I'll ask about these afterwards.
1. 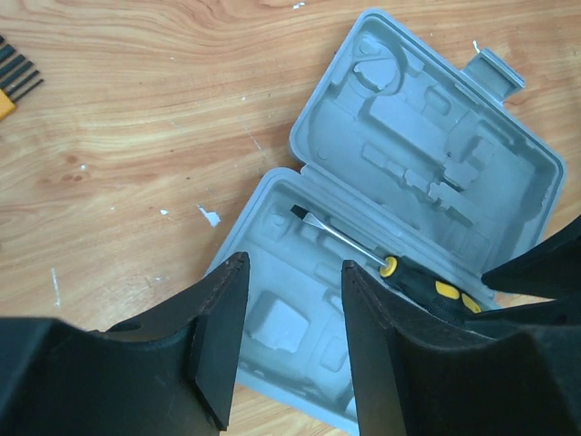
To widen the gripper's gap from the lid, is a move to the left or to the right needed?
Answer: left
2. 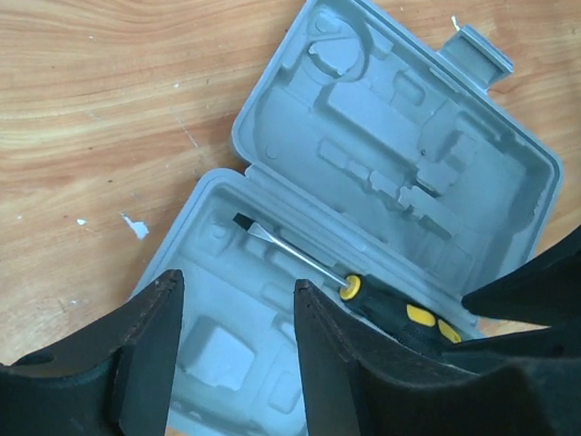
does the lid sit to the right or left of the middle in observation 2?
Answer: right
